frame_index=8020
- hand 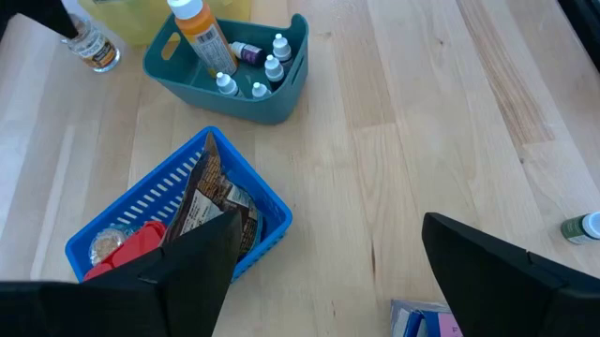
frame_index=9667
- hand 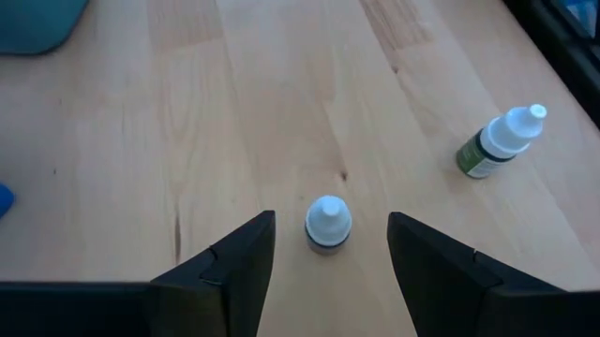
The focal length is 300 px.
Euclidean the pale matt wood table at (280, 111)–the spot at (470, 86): 11.2 centimetres
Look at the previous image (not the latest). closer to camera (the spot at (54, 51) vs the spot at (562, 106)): the spot at (562, 106)
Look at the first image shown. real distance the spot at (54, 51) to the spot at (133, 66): 14.1 centimetres
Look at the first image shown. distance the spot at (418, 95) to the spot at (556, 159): 12.8 centimetres
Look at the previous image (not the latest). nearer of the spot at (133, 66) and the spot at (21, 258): the spot at (21, 258)
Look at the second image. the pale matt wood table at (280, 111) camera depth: 17.3 centimetres
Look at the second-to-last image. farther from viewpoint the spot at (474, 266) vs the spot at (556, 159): the spot at (556, 159)
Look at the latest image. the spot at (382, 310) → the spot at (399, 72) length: 13.3 centimetres
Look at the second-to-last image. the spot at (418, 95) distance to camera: 29.9 centimetres
